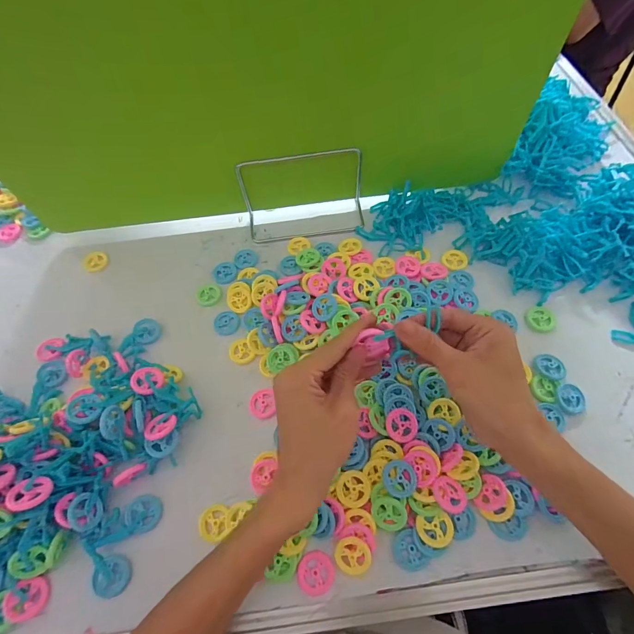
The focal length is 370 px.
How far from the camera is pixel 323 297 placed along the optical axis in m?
0.399

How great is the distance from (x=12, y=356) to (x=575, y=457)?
0.564 meters

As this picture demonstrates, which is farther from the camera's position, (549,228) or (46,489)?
(549,228)

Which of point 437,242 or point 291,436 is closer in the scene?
point 291,436

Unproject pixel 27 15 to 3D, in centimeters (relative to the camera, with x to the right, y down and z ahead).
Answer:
(-26.1, -27.1, 33.1)

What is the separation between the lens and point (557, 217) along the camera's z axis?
0.437 m

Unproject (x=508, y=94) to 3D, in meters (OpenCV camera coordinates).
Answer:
(0.209, -0.243, 0.401)

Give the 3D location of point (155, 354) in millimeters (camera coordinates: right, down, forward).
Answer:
(-180, 42, 410)

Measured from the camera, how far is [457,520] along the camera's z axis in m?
0.314

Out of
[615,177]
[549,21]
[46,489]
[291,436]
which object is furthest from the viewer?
[615,177]

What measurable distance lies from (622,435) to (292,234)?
1.347ft

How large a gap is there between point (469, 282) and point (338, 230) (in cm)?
17.3

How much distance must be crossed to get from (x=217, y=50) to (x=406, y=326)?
415mm

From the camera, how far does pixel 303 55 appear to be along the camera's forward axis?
464 mm

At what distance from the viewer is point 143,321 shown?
1.382ft

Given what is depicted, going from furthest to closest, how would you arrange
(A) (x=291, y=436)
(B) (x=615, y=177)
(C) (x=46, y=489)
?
(B) (x=615, y=177)
(C) (x=46, y=489)
(A) (x=291, y=436)

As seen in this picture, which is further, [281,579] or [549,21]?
[549,21]

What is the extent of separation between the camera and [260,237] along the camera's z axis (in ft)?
1.588

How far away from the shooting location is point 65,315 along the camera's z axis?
0.464 metres

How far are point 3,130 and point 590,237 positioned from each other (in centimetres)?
62.7

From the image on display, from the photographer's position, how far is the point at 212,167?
482 millimetres

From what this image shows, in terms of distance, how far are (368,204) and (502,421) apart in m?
0.335

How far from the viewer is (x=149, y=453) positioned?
1.109 ft
